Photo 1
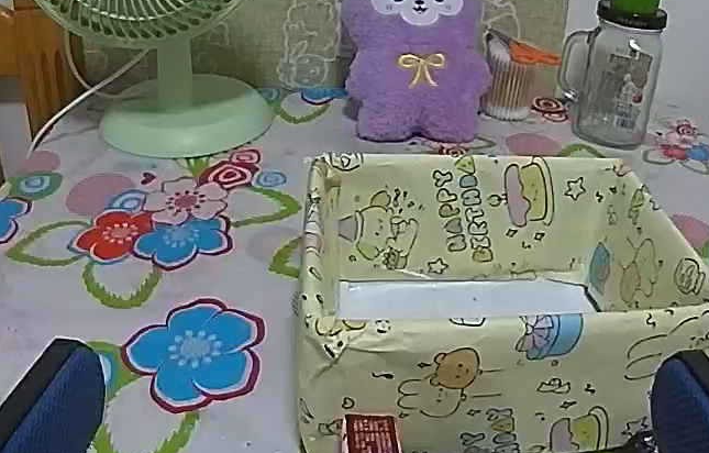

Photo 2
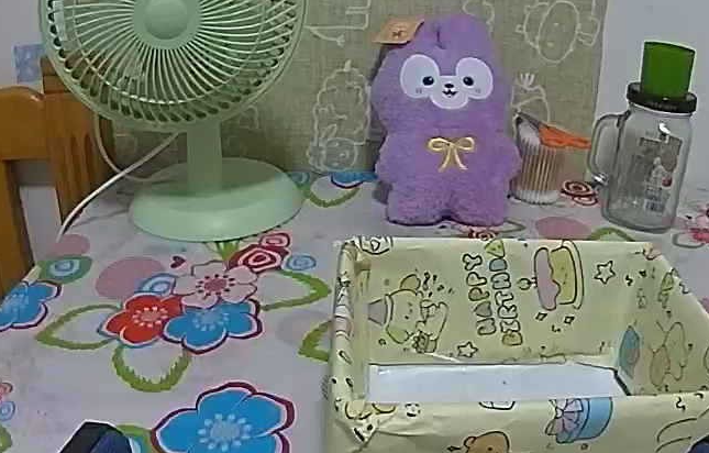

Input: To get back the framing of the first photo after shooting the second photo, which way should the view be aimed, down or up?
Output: Down
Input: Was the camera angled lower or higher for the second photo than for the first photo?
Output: Higher
